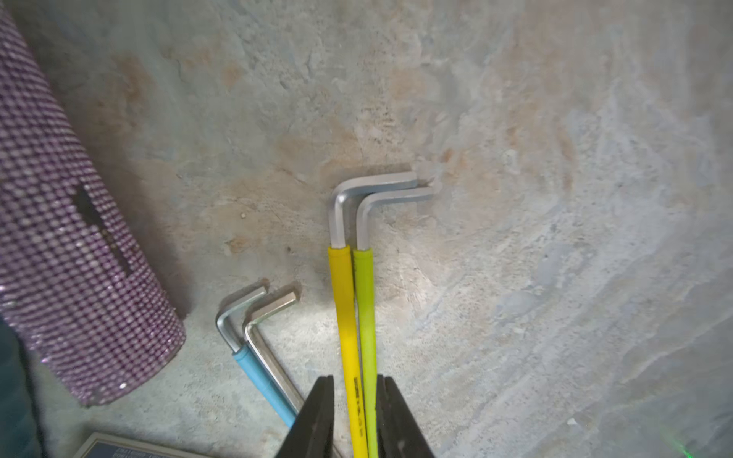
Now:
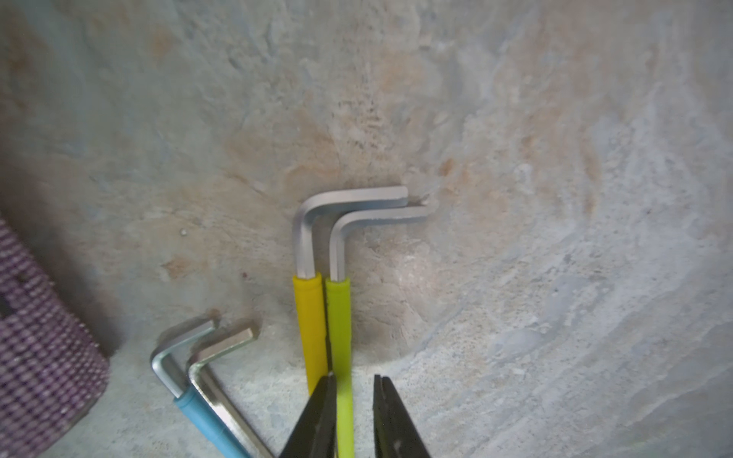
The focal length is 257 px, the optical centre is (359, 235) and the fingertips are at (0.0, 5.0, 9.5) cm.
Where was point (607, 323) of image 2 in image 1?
[594, 285]
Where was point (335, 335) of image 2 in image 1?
[361, 298]
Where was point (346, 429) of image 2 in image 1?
[371, 384]
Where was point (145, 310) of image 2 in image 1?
[211, 279]
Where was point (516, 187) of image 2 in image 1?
[505, 169]
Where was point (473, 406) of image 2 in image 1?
[480, 363]
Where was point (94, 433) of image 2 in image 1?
[166, 387]
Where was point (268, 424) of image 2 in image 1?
[305, 380]
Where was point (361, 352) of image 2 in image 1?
[382, 314]
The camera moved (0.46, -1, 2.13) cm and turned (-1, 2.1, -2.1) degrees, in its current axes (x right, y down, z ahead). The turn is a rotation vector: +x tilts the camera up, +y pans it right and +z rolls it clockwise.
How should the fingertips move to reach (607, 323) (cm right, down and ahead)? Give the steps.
Match in image 1: (594, 285)
Lens distortion: small
Without the rotation = (594, 285) rotated by (1, -2.1, 2.1) degrees = (575, 287)
Parallax in y = 287 − 323 = -36 px
Pixels from centre = 287 − 235 = 52 px
Depth = (focal length × move down − pixels from centre × move ahead) ÷ parallax = (257 × (-1) − 52 × 2.13) ÷ (-36) = (-257 − 110.76) ÷ (-36) = -367.76 ÷ (-36) = 10.2 cm
Right of the camera ≈ 9.9 cm
Down from the camera ≈ 3.3 cm
Offset = (right, down, depth) − fingertips = (9.9, 3.3, 10.2) − (0.0, 5.0, 9.5) = (9.9, -1.7, 0.7) cm
Between the fingers? no
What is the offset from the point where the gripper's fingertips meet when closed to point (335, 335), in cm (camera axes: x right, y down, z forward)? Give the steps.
Match in image 1: (361, 298)
Lens distortion: small
Without the rotation = (361, 298) rotated by (1, -2.1, 2.1) degrees = (349, 293)
Parallax in y = 293 − 335 = -42 px
Pixels from centre = 293 − 235 = 58 px
Depth = (focal length × move down − pixels from centre × move ahead) ÷ parallax = (257 × (-1) − 58 × 2.13) ÷ (-42) = (-257 − 123.54) ÷ (-42) = -380.54 ÷ (-42) = 9.1 cm
Right of the camera ≈ -0.8 cm
Down from the camera ≈ 3.3 cm
Offset = (right, down, depth) − fingertips = (-0.8, 3.3, 9.1) − (0.0, 5.0, 9.5) = (-0.8, -1.7, -0.4) cm
Between the fingers? maybe
